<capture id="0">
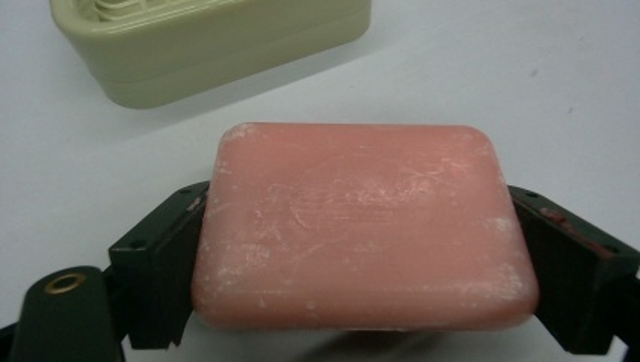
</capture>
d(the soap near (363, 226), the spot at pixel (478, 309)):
2.7 cm
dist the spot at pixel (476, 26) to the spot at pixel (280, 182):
13.7 cm
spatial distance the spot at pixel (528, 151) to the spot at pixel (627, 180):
3.4 cm
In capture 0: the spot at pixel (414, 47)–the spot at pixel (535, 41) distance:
5.7 cm
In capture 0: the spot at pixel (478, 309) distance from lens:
6.4 cm
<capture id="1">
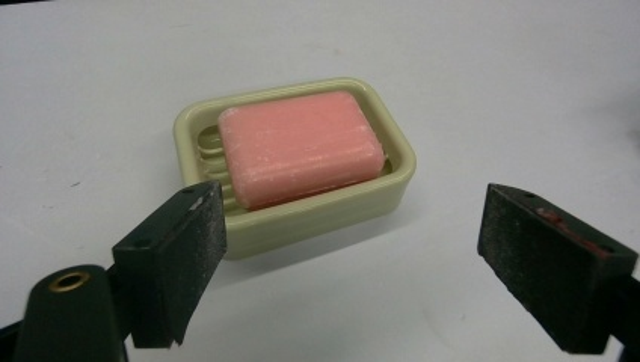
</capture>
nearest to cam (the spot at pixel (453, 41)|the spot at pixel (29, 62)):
the spot at pixel (29, 62)
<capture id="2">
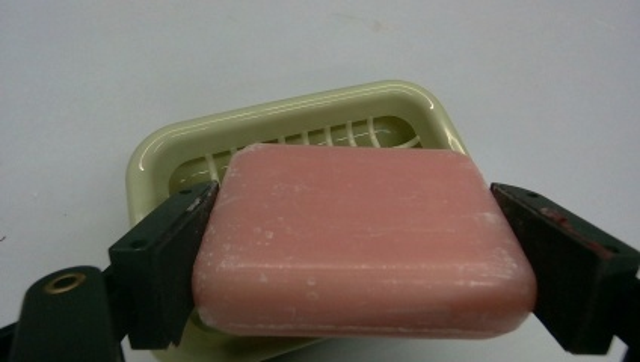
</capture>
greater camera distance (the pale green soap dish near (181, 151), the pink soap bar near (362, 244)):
the pale green soap dish
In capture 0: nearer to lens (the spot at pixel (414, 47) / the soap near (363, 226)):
the soap near (363, 226)
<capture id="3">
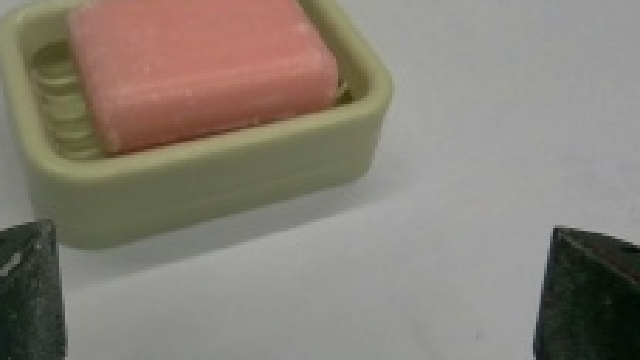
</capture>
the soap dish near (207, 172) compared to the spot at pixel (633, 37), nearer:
the soap dish near (207, 172)
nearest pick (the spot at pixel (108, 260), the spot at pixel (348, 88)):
the spot at pixel (108, 260)
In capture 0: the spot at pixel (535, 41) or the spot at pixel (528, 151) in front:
the spot at pixel (528, 151)
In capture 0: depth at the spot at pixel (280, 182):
7.5 cm
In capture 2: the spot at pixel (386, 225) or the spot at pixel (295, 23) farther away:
the spot at pixel (295, 23)
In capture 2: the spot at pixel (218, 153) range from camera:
13.0 cm
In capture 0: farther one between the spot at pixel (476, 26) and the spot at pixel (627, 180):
the spot at pixel (476, 26)
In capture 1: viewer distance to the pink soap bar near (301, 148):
16.0 cm
